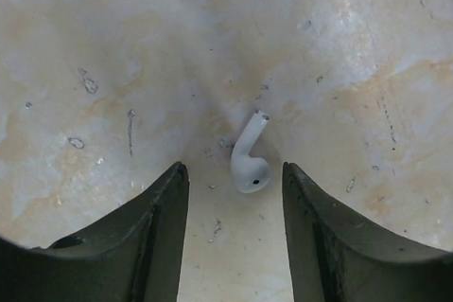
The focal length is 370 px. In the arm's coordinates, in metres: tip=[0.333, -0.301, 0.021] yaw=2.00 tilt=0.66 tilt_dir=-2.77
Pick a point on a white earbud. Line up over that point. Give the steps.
White earbud: at (251, 171)
Spot straight below the gripper: (236, 173)
Error right in the picture: about 0.006 m
Error up in the picture: about 0.002 m
Picture right, in the arm's axes = (cos(yaw), sin(yaw)) = (cos(2.00), sin(2.00)) = (-0.416, 0.909)
Picture up, in the arm's axes = (-sin(yaw), cos(yaw)) = (-0.909, -0.416)
Move = error right * picture right + error up * picture up = 0.006 * (-0.416, 0.909) + 0.002 * (-0.909, -0.416) = (-0.004, 0.005) m
Goal = tip + move = (0.333, -0.301) + (-0.004, 0.005) = (0.329, -0.296) m
Length of the move = sqrt((-0.004)^2 + 0.005^2) = 0.006 m
Lined up already (within 0.02 m)? 0.006 < 0.02, so yes
